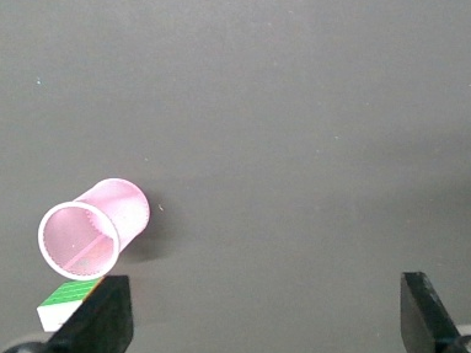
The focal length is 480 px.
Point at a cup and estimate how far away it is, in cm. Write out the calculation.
Location: (85, 231)
Opposite edges: (45, 259), (147, 203)
Size in pixels = √((147 − 45)² + (259 − 203)²) = 116 px
True size ≈ 12.3 cm
Depth = focal length × true size / size in pixels = 480 × 12.3 / 116 = 50.9 cm
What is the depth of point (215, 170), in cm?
57.3
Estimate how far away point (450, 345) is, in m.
0.112
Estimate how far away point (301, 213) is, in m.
0.575
